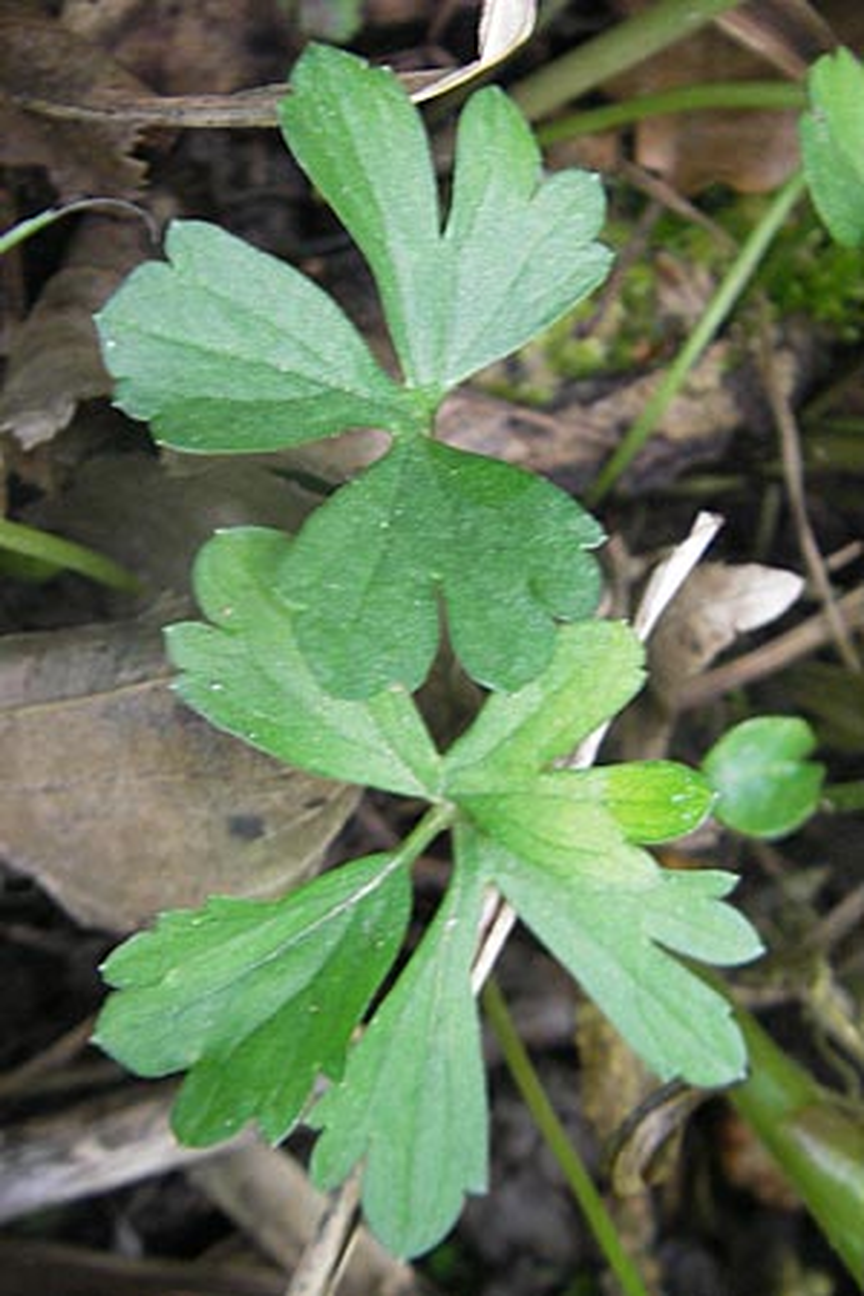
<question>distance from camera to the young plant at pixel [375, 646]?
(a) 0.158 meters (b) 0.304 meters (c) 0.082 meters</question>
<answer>a</answer>
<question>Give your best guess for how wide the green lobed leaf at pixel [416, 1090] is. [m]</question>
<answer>0.010 meters.</answer>
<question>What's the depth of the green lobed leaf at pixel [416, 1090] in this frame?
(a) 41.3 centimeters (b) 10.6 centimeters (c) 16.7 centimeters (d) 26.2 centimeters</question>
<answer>c</answer>
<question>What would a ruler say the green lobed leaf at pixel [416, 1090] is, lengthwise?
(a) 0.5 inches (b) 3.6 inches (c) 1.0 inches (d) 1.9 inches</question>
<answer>c</answer>
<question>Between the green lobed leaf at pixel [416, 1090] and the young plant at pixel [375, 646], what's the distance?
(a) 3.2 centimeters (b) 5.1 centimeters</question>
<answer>a</answer>
